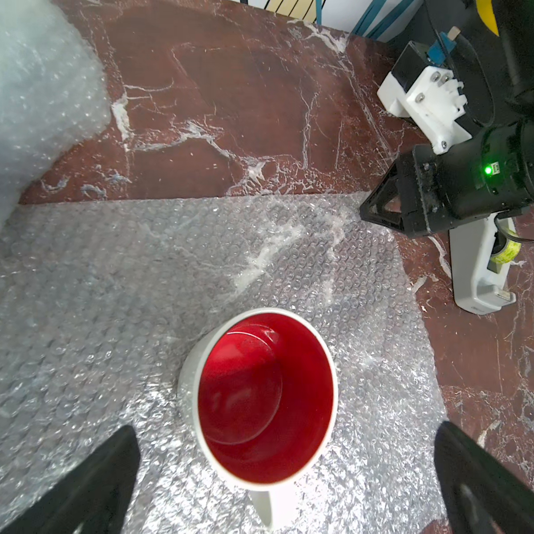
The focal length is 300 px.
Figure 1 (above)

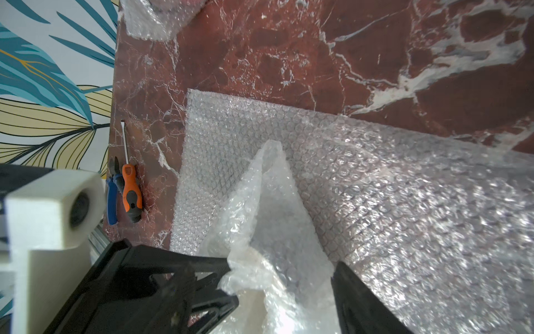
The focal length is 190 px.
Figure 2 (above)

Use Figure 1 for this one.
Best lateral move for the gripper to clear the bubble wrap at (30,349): right.
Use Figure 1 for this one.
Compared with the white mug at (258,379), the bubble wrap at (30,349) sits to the left in the photo.
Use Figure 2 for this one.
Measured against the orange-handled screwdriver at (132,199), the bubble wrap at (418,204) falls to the right in the image.
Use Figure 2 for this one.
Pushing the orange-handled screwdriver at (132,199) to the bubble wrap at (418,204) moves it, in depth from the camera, closer
